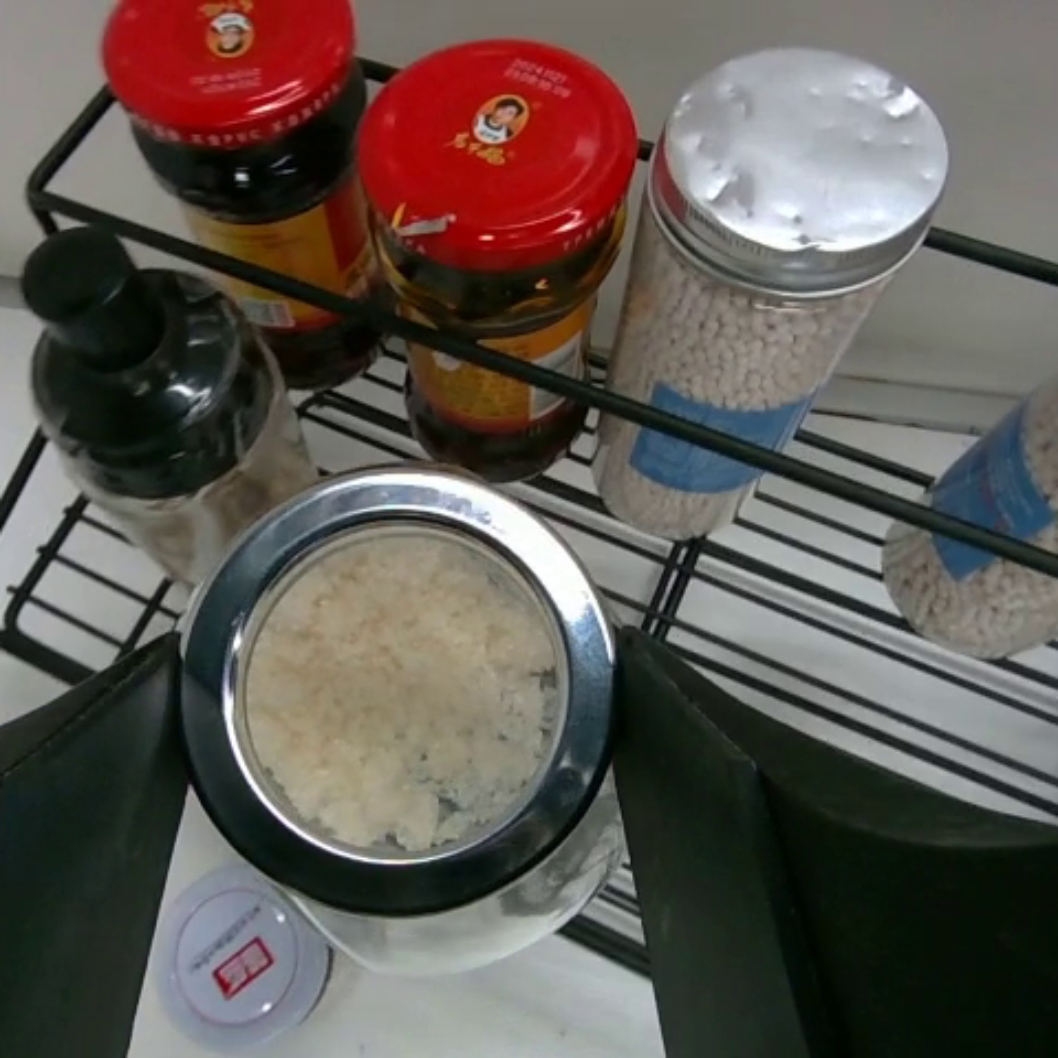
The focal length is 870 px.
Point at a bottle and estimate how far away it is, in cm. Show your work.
Pixel: (168, 417)
Opposite edges: (65, 461), (236, 309)
Span in pixels = sqrt((236 - 65)**2 + (461 - 309)**2) = 229 px
True span ~ 5.7 cm
Depth = focal length * true span / span in pixels = 870 * 5.7 / 229 = 21.7 cm
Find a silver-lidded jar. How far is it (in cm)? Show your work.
Pixel: (397, 649)
Opposite edges: (186, 732), (611, 709)
Span in pixels = sqrt((611 - 186)**2 + (732 - 709)**2) = 426 px
True span ~ 6.4 cm
Depth = focal length * true span / span in pixels = 870 * 6.4 / 426 = 13.1 cm
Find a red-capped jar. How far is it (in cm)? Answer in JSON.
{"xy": [241, 93], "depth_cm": 21.1}
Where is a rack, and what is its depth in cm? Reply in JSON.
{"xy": [774, 605], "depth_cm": 43.7}
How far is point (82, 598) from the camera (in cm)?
46.4
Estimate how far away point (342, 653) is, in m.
0.139
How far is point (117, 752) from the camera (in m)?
0.109
